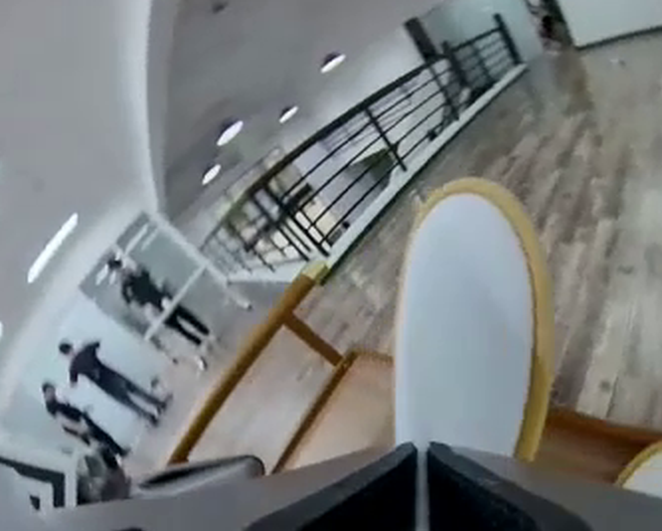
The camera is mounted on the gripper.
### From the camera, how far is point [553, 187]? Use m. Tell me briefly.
The camera is separated from point [553, 187] by 1.42 metres.

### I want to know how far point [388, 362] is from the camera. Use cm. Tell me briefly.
Seen from the camera, point [388, 362] lies at a depth of 37 centimetres.

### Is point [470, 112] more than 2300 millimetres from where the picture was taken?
yep

